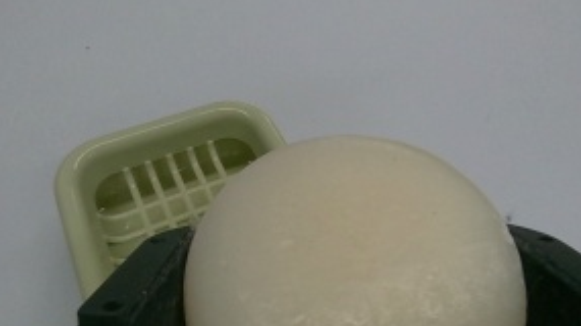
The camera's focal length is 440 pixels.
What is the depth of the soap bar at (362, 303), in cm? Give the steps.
True span ≈ 5.3 cm
Edge pixels: (186, 303), (524, 303)
Span in pixels = 524 − 186 = 338 px
Distance from the camera = focal length × true span ÷ span in pixels = 440 × 5.3 ÷ 338 = 6.9 cm
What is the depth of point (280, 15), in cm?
25.7
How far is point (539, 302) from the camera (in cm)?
8.0
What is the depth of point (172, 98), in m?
0.220
